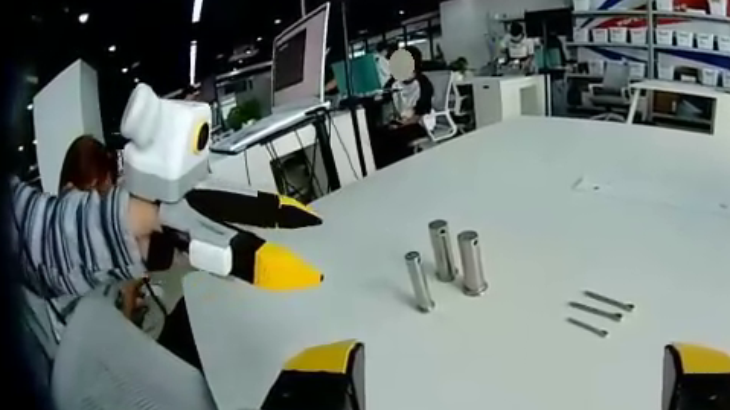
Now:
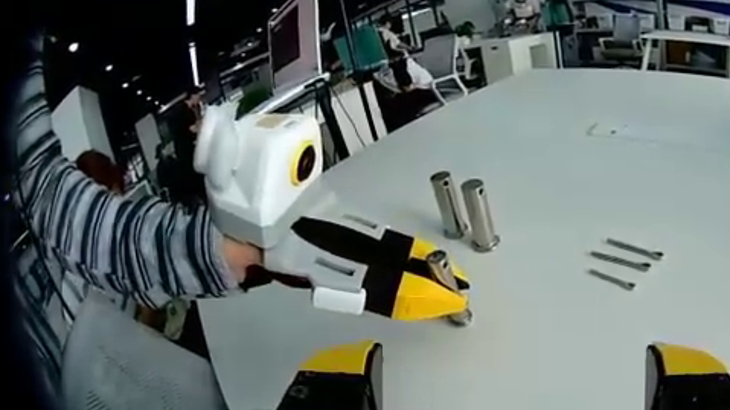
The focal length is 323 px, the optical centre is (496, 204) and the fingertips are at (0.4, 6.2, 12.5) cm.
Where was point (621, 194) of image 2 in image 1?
[599, 249]
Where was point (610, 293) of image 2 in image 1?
[586, 340]
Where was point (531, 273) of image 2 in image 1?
[515, 318]
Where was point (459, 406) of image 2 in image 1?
out of view
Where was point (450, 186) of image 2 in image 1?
[446, 235]
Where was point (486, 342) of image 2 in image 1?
[472, 381]
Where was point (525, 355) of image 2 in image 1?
[507, 392]
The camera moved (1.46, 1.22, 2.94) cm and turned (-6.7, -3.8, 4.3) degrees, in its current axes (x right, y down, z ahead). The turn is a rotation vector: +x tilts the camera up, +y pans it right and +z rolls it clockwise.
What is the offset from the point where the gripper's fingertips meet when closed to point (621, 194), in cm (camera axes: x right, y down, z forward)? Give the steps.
Same point in image 1: (599, 249)
Lens distortion: small
Corrected for the turn = (599, 249) rotated by (6.7, 3.8, -4.3) degrees = (624, 203)
Parallax in y = 203 - 194 = 9 px, too small to triangulate
Estimated depth ≈ 33.7 cm
Right of the camera ≈ 13.7 cm
Down from the camera ≈ -1.2 cm
Offset = (right, down, depth) - fingertips = (13.7, -1.2, 33.7) - (0.4, 6.2, 12.5) = (13.3, -7.4, 21.2) cm
Between the fingers? no
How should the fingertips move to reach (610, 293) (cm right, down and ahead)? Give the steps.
Same point in image 1: (586, 340)
Lens distortion: too large to triangulate
Estimated depth ≈ 22.7 cm
Right of the camera ≈ 8.6 cm
Down from the camera ≈ 6.7 cm
Offset = (right, down, depth) - fingertips = (8.6, 6.7, 22.7) - (0.4, 6.2, 12.5) = (8.2, 0.5, 10.2) cm
Between the fingers? no
